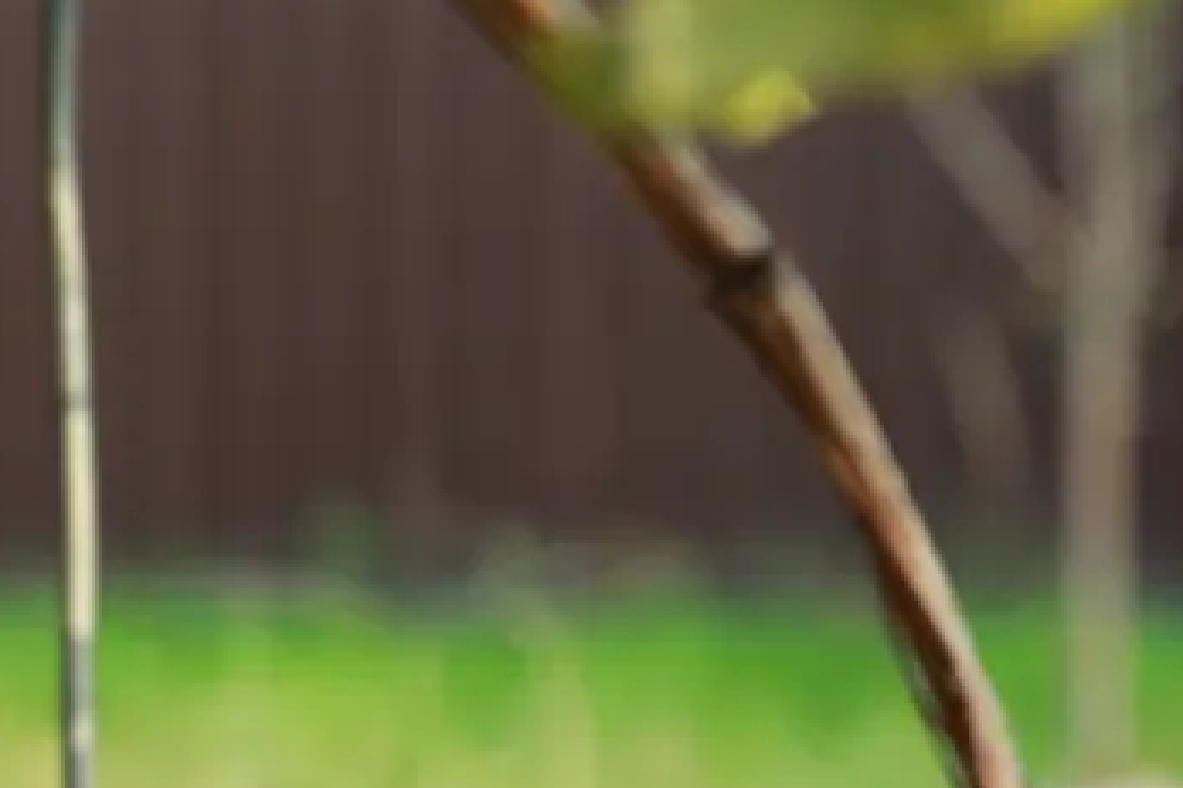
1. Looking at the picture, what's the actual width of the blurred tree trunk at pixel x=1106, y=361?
My estimate is 4.1 cm.
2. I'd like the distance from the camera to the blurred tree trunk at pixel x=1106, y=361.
It's roughly 263.2 cm from the lens.
